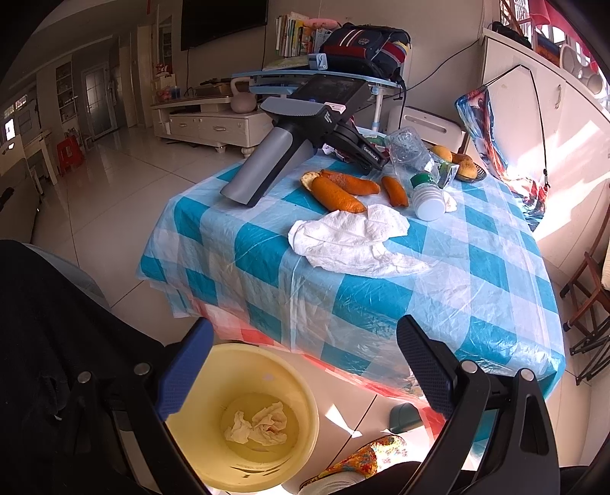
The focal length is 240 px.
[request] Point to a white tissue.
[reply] 355,244
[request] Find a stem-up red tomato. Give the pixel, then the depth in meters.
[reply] There isn't a stem-up red tomato in this view.
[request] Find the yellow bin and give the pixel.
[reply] 267,366
